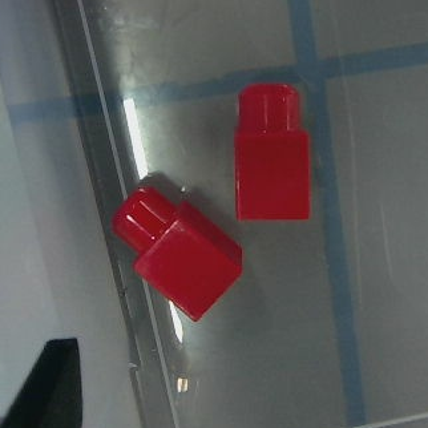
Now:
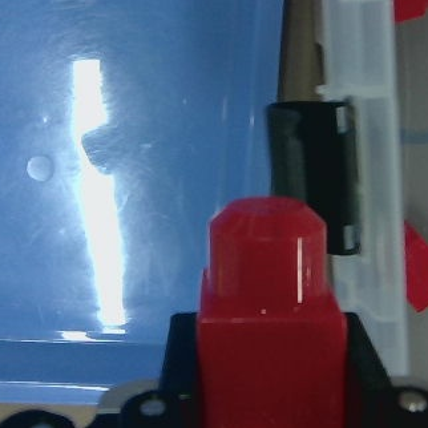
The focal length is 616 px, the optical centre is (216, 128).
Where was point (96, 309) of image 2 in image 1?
out of view
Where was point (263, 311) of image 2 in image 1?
moved
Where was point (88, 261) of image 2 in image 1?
out of view
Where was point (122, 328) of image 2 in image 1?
out of view
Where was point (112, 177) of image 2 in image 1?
out of view
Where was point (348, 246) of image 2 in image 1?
out of view
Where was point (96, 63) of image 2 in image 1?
out of view
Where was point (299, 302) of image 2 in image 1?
moved
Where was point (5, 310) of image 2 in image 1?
out of view
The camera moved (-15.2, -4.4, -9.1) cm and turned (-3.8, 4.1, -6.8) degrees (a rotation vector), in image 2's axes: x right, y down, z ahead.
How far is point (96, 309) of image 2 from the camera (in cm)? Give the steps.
Same point in image 1: out of view, so can't triangulate
Depth: about 38.4 cm
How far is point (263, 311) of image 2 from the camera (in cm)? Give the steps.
Same point in image 1: it moved, so can't triangulate
Depth: about 13.3 cm
